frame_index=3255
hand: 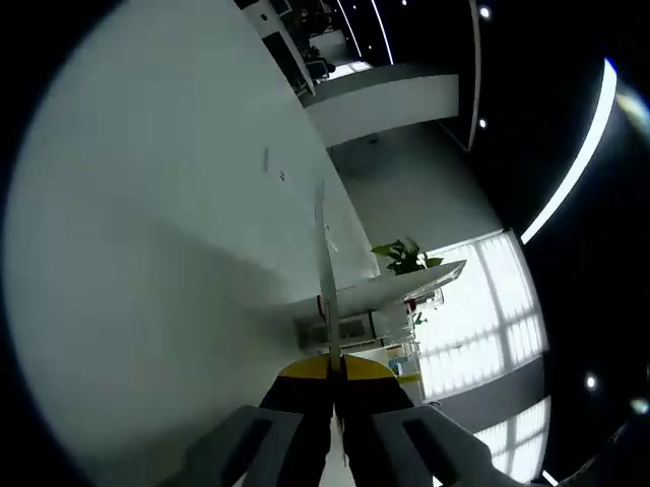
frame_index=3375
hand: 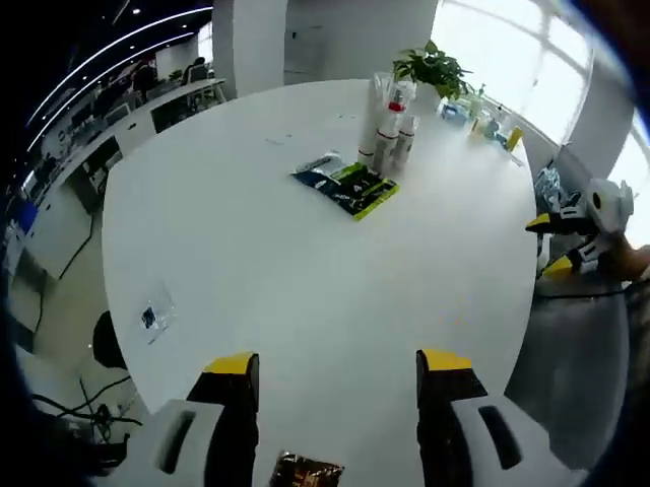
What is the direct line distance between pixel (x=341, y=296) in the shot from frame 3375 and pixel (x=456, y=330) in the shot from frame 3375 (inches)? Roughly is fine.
6 in

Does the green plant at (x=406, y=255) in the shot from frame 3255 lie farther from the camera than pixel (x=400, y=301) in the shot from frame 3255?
Yes

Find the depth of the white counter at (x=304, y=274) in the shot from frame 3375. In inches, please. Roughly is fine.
9 in.

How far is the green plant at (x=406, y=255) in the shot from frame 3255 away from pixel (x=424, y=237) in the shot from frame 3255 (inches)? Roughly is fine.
Around 64 in, point to point.

